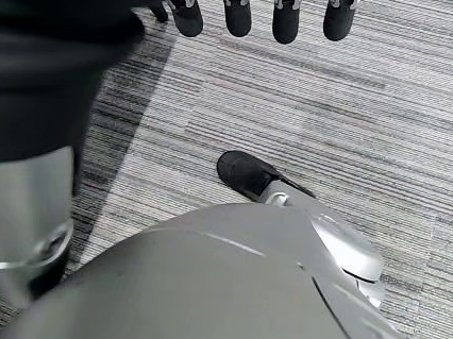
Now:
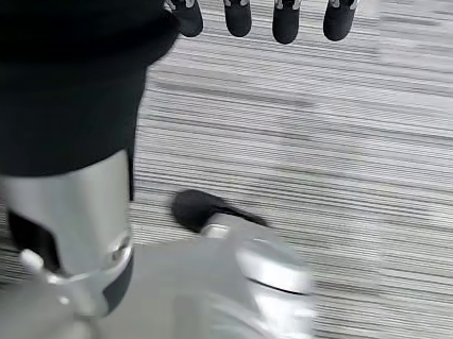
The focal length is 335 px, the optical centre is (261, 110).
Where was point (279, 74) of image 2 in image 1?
[349, 47]
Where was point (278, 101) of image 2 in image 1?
[343, 76]
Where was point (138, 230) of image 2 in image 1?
[191, 181]
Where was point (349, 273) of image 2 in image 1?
[390, 263]
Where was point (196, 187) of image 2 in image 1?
[245, 149]
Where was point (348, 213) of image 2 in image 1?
[399, 203]
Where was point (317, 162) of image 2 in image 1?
[375, 145]
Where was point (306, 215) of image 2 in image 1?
[355, 196]
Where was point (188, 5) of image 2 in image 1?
on the gripper
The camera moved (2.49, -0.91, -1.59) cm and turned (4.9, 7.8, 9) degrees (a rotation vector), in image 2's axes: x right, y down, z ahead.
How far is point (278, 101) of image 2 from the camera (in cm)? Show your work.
Match in image 1: (343, 76)
Lens distortion: small
Without the rotation = (343, 76) rotated by (-4.9, -7.8, -9) degrees = (292, 97)
Shift in x = 292 - 278 = 14 px
Pixels from centre = 292 - 261 = 31 px
Depth = (focal length × move right - pixels from centre × move ahead) / shift = (335 × 2.49 - 31 × (-1.59)) / 14 = (834.15 - (-49.29)) / 14 = 883.44 / 14 = 63.1 cm
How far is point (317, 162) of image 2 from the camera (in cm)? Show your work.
Match in image 1: (375, 145)
Lens distortion: small
Without the rotation = (375, 145) rotated by (-4.9, -7.8, -9) degrees = (333, 158)
Shift in x = 333 - 317 = 16 px
Pixels from centre = 333 - 261 = 72 px
Depth = (focal length × move right - pixels from centre × move ahead) / shift = (335 × 2.49 - 72 × (-1.59)) / 16 = (834.15 - (-114.48)) / 16 = 948.63 / 16 = 59.3 cm
